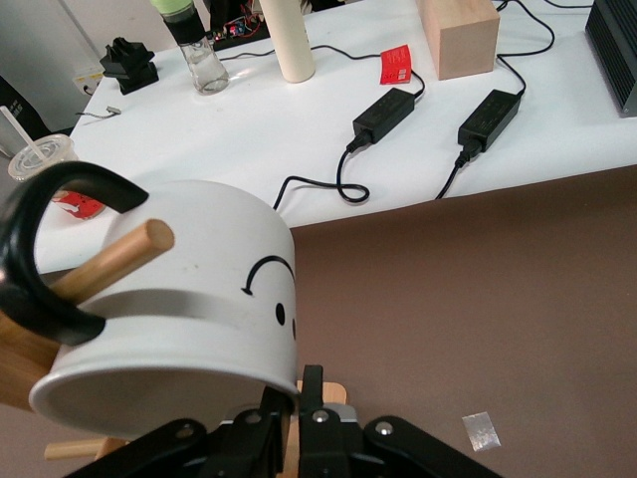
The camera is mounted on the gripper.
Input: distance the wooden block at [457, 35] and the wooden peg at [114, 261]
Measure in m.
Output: 0.684
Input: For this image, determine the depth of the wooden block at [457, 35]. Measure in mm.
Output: 624
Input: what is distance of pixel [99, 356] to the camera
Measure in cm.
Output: 10.9
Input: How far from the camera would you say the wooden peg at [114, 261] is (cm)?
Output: 10.2
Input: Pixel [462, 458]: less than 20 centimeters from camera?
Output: yes
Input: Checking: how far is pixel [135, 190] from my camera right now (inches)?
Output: 5.9
